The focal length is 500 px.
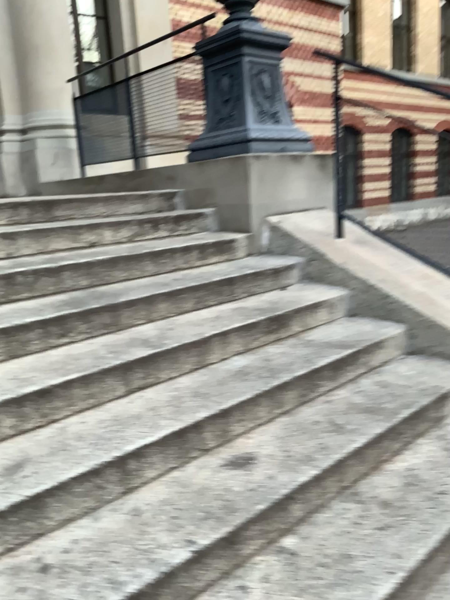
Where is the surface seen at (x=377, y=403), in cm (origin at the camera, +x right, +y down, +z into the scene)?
(61, 44, 199)

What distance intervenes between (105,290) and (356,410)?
1.16 metres

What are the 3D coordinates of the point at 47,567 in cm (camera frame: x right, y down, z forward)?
(-43, 66, 120)

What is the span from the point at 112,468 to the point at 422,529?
0.92 metres

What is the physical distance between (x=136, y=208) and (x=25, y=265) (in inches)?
37.3

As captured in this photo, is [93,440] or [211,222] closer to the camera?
[93,440]

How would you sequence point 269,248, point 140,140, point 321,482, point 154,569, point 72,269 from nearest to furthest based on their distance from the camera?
point 154,569
point 321,482
point 72,269
point 269,248
point 140,140

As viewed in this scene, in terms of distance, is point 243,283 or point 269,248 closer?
point 243,283

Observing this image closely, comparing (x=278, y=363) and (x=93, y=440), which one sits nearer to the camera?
(x=93, y=440)

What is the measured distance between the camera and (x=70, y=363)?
1.77m

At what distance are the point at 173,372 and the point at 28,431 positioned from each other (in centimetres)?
56

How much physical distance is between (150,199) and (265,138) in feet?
2.72

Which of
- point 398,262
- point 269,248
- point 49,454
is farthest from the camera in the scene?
point 269,248

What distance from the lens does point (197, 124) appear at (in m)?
3.82

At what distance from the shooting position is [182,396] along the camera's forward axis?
1.80m

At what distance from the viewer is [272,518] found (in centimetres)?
149

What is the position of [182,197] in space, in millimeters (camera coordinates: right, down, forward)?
(-274, -641, 3326)

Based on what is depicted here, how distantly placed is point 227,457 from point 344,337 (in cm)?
92

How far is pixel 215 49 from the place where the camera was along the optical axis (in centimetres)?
347

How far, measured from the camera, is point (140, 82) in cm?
435

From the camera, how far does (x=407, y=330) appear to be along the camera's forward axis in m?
2.44

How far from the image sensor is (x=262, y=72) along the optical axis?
3.26 metres

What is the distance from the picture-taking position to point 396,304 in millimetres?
2486
